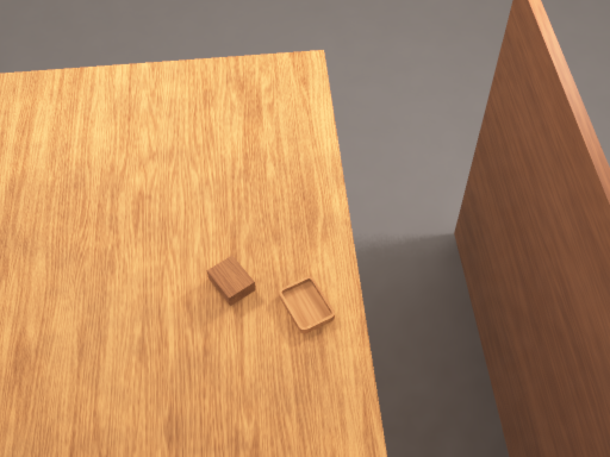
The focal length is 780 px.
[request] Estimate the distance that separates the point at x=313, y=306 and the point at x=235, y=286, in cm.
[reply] 11.2cm
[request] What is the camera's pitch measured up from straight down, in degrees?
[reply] 35°
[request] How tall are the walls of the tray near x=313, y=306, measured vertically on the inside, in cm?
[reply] 0.8cm
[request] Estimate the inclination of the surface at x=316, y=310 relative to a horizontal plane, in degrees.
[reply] 0°
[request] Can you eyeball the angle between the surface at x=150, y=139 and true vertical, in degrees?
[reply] 90°
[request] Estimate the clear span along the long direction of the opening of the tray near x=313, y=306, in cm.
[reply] 6.6cm
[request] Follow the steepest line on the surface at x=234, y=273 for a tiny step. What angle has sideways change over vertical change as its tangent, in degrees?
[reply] 90°
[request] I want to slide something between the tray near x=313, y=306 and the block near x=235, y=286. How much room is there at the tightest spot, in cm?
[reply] 3.5cm
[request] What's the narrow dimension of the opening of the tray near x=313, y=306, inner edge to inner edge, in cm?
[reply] 4.7cm
